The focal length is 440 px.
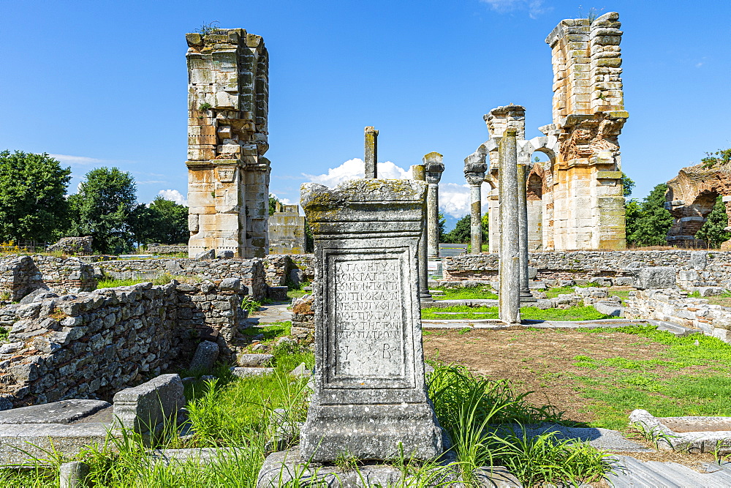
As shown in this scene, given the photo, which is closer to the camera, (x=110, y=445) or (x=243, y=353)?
(x=110, y=445)

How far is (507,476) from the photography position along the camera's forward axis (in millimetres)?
2609

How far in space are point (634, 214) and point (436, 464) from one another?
48.3 metres

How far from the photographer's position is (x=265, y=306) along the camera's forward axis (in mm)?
12672

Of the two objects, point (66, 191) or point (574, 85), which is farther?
point (66, 191)

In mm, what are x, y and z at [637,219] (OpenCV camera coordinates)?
(23422, -2075, 37719)

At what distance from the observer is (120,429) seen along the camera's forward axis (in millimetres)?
3227

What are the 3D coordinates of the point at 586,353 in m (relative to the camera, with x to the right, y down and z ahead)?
(3.53, 1.75, 7.00)

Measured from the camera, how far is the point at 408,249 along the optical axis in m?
2.86

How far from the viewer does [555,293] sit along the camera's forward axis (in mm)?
15531

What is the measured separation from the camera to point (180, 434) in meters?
3.75

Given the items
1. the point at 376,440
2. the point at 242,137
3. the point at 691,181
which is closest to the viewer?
the point at 376,440

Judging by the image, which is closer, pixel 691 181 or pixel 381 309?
pixel 381 309

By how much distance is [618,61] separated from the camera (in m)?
18.2

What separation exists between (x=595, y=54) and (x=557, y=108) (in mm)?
2700

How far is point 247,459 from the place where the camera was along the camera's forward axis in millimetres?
2744

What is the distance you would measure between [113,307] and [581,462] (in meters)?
5.65

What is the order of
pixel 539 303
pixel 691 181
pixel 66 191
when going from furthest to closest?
pixel 66 191 > pixel 691 181 > pixel 539 303

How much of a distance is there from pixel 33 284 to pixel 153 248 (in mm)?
25202

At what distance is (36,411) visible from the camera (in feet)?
11.5

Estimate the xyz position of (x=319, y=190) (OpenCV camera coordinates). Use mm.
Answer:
(-298, -348, 2863)

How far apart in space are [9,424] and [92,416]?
1.72ft

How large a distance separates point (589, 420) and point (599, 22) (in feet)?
63.8
